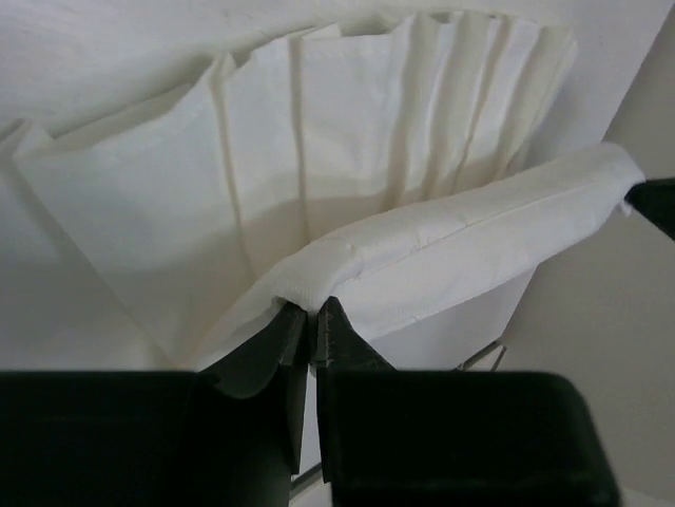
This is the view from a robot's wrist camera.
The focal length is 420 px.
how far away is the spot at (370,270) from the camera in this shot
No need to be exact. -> 19 centimetres.
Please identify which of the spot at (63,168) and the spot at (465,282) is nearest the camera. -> The spot at (63,168).
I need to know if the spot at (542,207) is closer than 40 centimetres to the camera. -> Yes.
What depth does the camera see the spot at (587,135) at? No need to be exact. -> 56 centimetres.
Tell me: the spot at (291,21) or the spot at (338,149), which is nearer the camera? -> The spot at (291,21).
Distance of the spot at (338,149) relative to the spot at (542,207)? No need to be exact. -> 15 centimetres.
